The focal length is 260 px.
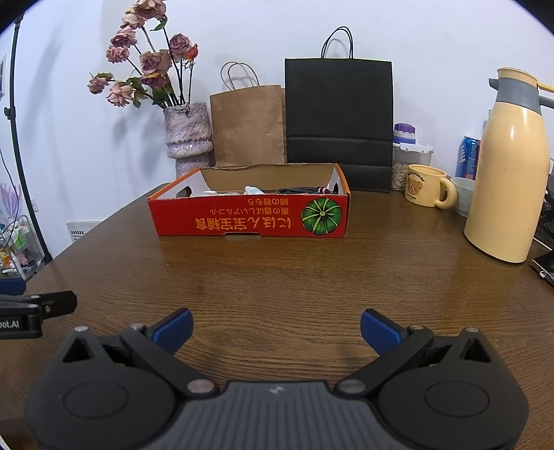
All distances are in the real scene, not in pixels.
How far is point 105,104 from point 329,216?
37.57 inches

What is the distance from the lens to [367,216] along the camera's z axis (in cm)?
46.3

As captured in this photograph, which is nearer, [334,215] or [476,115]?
[334,215]

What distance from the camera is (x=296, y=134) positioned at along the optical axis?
0.572 meters

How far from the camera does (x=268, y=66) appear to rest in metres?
0.585

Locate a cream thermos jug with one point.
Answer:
(509, 172)

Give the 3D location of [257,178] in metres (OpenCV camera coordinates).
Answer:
(-0.048, -0.168, 0.592)

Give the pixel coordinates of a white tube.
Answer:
[252,189]

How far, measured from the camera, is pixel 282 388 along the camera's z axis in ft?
0.180

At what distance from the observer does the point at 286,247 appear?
0.379 meters

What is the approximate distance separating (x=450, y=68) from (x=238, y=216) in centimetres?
73.0

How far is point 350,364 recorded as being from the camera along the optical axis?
0.201 metres

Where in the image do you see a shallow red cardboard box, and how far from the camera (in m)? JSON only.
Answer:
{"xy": [249, 216], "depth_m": 0.391}

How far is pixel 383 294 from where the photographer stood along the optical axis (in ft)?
0.901

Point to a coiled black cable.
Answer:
(301,189)

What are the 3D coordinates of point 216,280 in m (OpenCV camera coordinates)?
(-0.077, 0.039, 0.316)

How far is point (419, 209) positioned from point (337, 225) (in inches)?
9.53

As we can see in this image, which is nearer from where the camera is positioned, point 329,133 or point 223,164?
point 329,133

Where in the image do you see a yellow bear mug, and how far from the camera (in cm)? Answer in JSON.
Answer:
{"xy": [426, 185], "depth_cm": 48.4}

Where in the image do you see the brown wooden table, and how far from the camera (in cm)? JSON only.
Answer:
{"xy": [277, 276], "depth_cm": 31.8}

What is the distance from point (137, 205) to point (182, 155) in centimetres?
18.2

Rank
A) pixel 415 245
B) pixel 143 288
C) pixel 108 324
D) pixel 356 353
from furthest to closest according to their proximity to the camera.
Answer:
pixel 415 245, pixel 143 288, pixel 108 324, pixel 356 353

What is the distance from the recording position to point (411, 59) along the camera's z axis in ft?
1.613
